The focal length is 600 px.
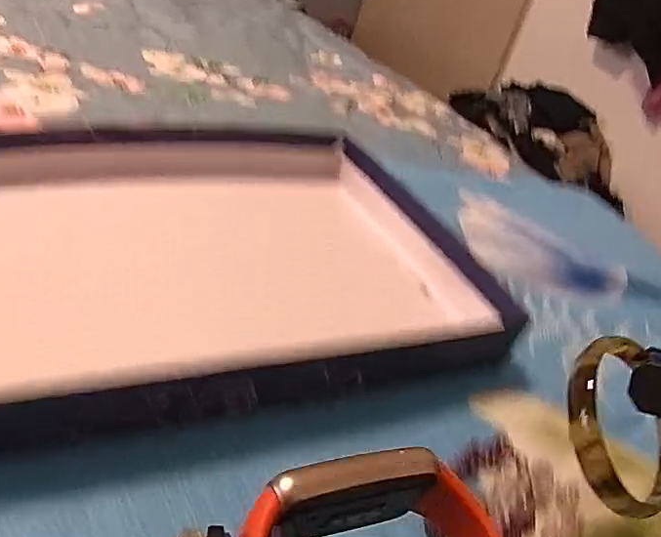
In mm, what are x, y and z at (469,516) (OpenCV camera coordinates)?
(35, 58, 134)

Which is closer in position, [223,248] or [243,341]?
[243,341]

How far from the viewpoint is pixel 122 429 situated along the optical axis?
0.631 feet

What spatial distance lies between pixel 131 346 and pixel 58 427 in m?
0.055

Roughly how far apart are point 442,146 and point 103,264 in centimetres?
66.1

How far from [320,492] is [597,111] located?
189.8cm

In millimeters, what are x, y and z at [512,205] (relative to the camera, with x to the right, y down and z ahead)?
(153, -57, 494)

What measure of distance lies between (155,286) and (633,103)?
1764 millimetres

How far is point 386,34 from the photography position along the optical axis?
2532 millimetres

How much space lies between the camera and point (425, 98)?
1061 millimetres

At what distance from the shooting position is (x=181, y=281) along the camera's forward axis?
26.9cm

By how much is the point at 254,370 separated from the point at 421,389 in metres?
0.089

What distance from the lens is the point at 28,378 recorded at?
19.6 cm

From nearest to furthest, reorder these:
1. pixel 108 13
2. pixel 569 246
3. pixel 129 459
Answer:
pixel 129 459 < pixel 569 246 < pixel 108 13

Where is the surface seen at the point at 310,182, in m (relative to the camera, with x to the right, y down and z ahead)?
(-0.012, -0.058, 0.398)

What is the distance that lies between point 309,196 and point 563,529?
244 mm

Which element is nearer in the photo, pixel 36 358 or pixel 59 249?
pixel 36 358

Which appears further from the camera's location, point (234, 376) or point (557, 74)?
point (557, 74)

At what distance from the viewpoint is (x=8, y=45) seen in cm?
69.0

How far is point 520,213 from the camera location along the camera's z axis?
0.488m

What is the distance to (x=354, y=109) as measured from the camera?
0.859m

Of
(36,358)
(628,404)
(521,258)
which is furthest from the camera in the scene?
(521,258)

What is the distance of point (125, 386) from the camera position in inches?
7.11
